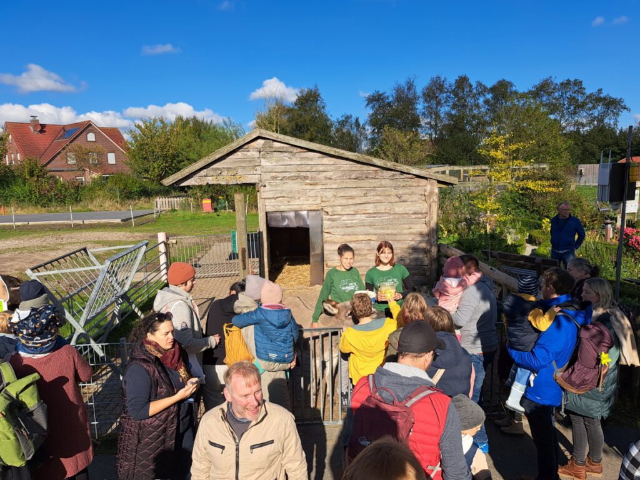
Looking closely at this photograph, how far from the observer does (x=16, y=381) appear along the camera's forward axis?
270 cm

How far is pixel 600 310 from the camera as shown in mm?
3883

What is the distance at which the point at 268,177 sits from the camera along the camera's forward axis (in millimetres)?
9883

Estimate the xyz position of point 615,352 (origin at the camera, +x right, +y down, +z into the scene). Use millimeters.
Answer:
(2568, 979, 3732)

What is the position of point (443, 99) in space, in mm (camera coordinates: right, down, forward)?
(16432, -18679, 57250)

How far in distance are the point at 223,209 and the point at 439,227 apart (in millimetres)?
21363

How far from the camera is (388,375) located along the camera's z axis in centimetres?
250

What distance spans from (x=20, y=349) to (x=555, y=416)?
5.37m

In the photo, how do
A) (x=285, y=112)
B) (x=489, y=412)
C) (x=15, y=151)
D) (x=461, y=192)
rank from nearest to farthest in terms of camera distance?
(x=489, y=412) → (x=461, y=192) → (x=285, y=112) → (x=15, y=151)

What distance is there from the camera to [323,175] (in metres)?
9.99

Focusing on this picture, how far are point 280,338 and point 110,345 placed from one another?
15.4 ft

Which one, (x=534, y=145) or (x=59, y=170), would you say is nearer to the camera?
(x=534, y=145)

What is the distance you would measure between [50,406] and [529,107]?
26240 millimetres

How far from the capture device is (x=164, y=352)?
321 cm

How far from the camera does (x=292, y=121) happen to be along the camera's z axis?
43375 mm

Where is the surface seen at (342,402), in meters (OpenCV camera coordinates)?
(0.27, 1.98, 5.26)

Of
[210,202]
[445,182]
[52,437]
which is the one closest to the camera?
[52,437]

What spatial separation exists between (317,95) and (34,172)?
27.6 m

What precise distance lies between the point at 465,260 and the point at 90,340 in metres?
5.20

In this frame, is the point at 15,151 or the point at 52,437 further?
the point at 15,151

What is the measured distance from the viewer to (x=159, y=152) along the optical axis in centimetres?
3809

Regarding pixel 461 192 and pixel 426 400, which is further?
pixel 461 192

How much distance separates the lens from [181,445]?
3391 millimetres
